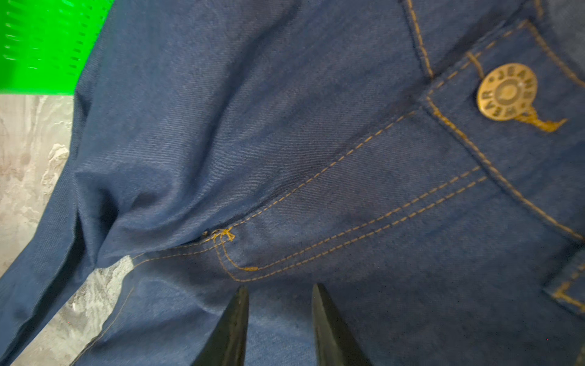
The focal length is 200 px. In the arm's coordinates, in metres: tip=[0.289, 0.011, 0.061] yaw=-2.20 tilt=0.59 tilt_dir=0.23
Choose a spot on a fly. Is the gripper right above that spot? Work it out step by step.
Fly: pixel (348, 221)
Where the gripper would land: (306, 255)
Gap right in the picture ≈ 0.025 m
Gap up in the picture ≈ 0.025 m
Picture right, in the arm's axes = (cos(yaw), sin(yaw)) = (cos(-2.20), sin(-2.20)) = (-0.589, -0.808)
Picture up, in the arm's axes = (-sin(yaw), cos(yaw)) = (0.808, -0.589)
Move = gap right · picture right + gap up · picture up = 0.025 · (-0.589, -0.808) + 0.025 · (0.808, -0.589) = (0.005, -0.035) m
Goal = tip + move = (0.289, 0.011) + (0.005, -0.035) = (0.294, -0.024) m
Distance to move = √(0.005² + (-0.035)²) = 0.035 m
Lined up (within 0.02 m)? 0.035 ≥ 0.02, so no
